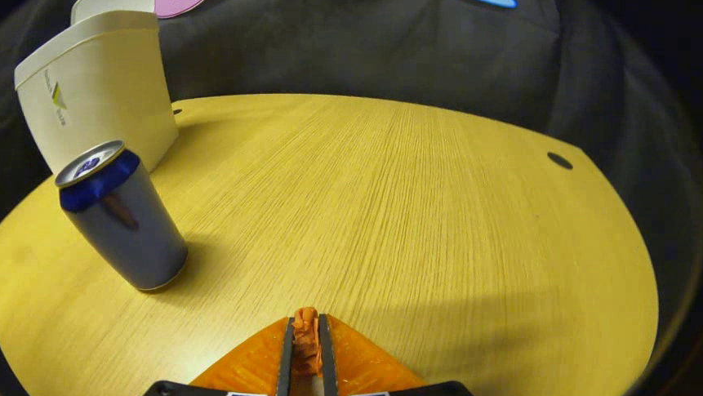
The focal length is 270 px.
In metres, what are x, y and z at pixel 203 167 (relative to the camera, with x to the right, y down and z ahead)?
(-0.174, -0.048, 0.289)

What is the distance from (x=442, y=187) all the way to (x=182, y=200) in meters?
0.264

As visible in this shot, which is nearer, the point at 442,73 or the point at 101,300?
the point at 101,300

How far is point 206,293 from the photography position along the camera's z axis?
149mm

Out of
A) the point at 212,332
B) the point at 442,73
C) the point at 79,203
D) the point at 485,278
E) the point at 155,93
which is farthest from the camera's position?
the point at 442,73

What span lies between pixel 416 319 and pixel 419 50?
60.9 cm

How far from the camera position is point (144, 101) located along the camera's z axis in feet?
0.853

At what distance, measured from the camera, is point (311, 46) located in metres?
0.552

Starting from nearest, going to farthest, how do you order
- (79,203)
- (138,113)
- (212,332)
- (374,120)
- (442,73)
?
(79,203), (212,332), (138,113), (374,120), (442,73)

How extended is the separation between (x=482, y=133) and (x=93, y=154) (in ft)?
1.675

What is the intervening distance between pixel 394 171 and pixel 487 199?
0.105 meters

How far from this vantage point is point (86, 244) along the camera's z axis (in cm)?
17.6

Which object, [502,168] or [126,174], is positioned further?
[502,168]

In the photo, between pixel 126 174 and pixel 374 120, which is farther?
pixel 374 120

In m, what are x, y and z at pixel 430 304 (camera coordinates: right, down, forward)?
(0.053, 0.073, 0.155)

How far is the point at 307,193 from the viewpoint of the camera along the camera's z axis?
0.246m

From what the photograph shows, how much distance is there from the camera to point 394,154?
12.61 inches

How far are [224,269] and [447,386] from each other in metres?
0.163

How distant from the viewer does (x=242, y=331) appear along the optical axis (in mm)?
130

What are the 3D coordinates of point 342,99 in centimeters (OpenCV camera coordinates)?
(-1.1, -24.0, 54.2)

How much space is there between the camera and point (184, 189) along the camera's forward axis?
0.251m

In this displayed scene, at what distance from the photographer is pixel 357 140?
1.142 feet

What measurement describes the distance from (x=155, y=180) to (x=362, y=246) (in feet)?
0.889
